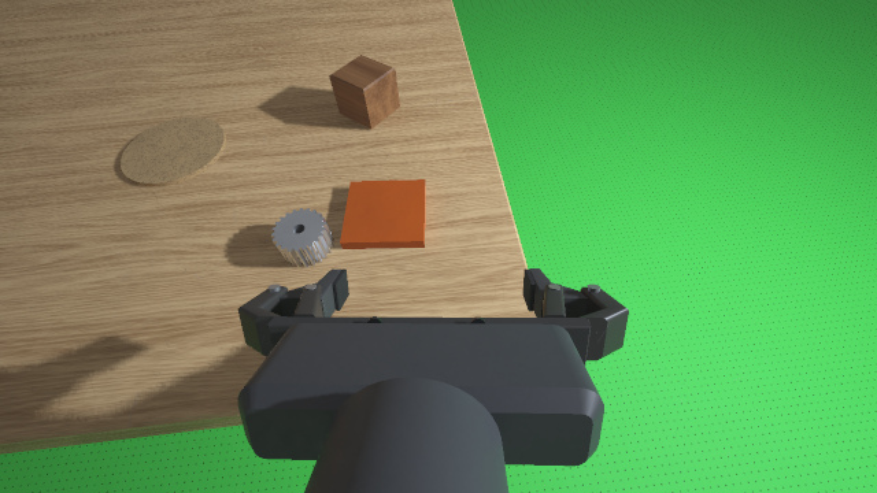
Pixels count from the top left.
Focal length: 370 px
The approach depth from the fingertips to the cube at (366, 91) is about 7 inches.
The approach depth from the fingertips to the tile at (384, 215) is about 4 inches.
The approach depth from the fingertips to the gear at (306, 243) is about 3 inches.
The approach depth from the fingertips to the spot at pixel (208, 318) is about 2 inches.
